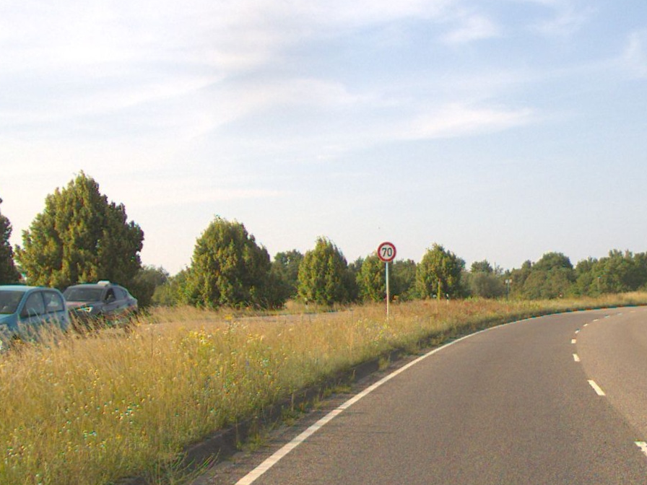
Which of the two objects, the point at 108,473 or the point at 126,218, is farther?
the point at 126,218

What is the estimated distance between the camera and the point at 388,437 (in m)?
12.6

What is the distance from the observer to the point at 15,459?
8048mm

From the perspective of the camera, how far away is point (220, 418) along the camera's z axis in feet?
39.3

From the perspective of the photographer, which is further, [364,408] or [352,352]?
[352,352]

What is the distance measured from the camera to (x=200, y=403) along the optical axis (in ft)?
39.3

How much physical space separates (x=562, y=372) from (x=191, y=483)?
14970mm

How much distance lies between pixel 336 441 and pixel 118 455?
3.62m

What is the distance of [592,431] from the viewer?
1296cm

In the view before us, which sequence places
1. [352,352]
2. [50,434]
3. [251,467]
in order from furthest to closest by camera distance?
[352,352]
[251,467]
[50,434]

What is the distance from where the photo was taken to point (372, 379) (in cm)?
2043

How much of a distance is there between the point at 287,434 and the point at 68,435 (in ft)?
12.8

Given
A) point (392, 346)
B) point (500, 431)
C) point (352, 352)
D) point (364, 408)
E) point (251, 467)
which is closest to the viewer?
point (251, 467)

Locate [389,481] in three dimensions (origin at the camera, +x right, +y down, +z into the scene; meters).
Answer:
(0.55, 1.90, 9.71)

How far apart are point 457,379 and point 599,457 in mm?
9729

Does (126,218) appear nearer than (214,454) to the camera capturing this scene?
No

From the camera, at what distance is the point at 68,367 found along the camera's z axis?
11570mm

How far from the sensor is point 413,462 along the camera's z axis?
34.5ft

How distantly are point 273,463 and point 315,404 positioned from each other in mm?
5165

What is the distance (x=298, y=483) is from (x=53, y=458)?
1912mm

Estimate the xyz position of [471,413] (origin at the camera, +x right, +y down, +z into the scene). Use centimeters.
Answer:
(191, 211, 1493)

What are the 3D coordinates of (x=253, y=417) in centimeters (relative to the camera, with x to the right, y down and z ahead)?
(-77, 186, 1308)

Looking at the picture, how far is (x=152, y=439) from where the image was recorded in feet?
32.6
